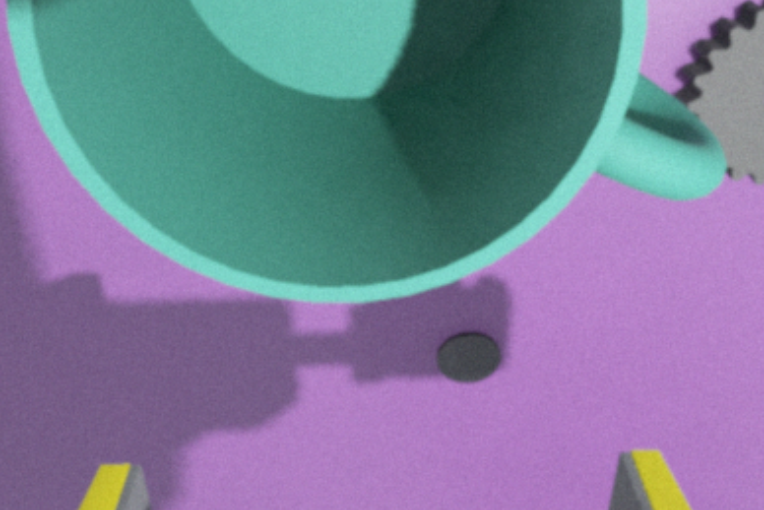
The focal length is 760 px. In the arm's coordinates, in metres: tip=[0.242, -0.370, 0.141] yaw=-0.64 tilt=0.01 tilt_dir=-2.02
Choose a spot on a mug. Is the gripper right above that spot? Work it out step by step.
Mug: pixel (341, 52)
Spot straight below the gripper: (376, 229)
Error right in the image: about -0.008 m
Error up in the image: about 0.053 m
Image right, in the arm's axes = (cos(yaw), sin(yaw)) = (cos(-0.64), sin(-0.64)) = (0.802, -0.597)
Image up, in the arm's axes = (-sin(yaw), cos(yaw)) = (0.597, 0.802)
Move = error right * image right + error up * image up = -0.008 * (0.802, -0.597) + 0.053 * (0.597, 0.802) = (0.025, 0.047) m
Goal = tip + move = (0.242, -0.370) + (0.025, 0.047) = (0.267, -0.323) m
Length of the move = sqrt(0.025^2 + 0.047^2) = 0.053 m
Lined up (within 0.02 m)? 0.053 >= 0.02, so no
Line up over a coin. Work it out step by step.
Coin: pixel (469, 357)
Spot straight below the gripper: (376, 229)
Error right in the image: about 0.027 m
Error up in the image: about -0.045 m
Image right, in the arm's axes = (cos(yaw), sin(yaw)) = (cos(-0.64), sin(-0.64)) = (0.802, -0.597)
Image up, in the arm's axes = (-sin(yaw), cos(yaw)) = (0.597, 0.802)
Move = error right * image right + error up * image up = 0.027 * (0.802, -0.597) + (-0.045) * (0.597, 0.802) = (-0.005, -0.052) m
Goal = tip + move = (0.242, -0.370) + (-0.005, -0.052) = (0.237, -0.422) m
Length of the move = sqrt((-0.005)^2 + (-0.052)^2) = 0.052 m
Lined up already (within 0.02 m)? 0.052 >= 0.02, so no
